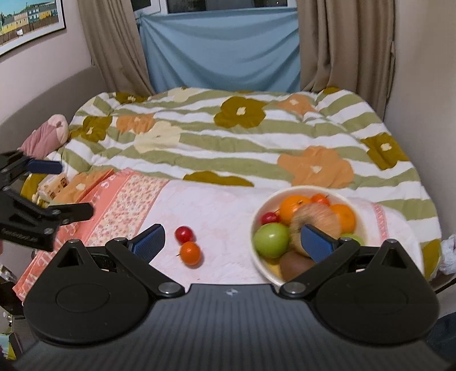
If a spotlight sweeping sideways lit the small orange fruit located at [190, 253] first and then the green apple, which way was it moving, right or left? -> right
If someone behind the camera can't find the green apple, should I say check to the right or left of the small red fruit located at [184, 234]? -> right
